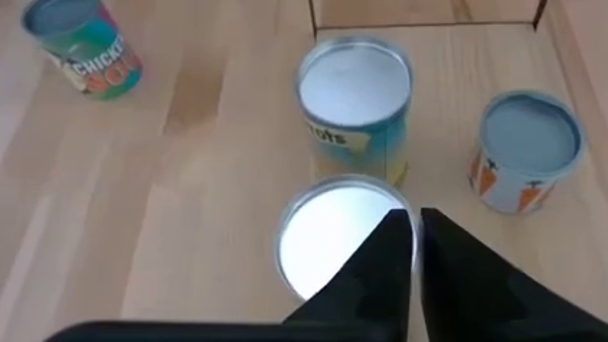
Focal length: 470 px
### The silver-topped can at pixel x=530, y=137: how wide, in mm? No need to be exact. Tell me briefly.
The silver-topped can at pixel x=530, y=137 measures 58 millimetres across.

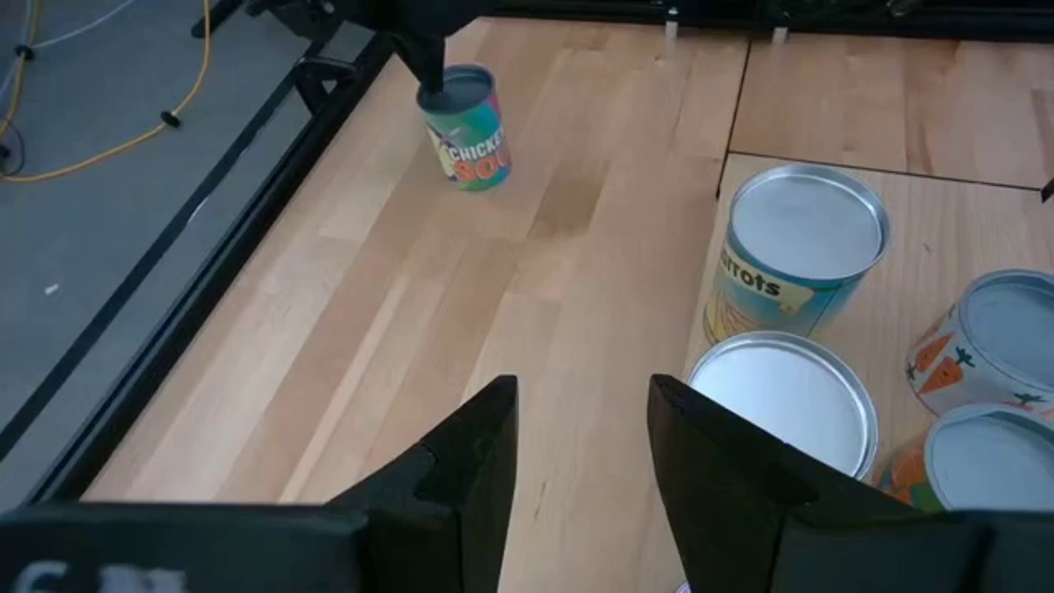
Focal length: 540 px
### The soup can at pixel x=463, y=112: how wide, in mm? No need to be exact. Tell me briefly.
The soup can at pixel x=463, y=112 measures 60 millimetres across.

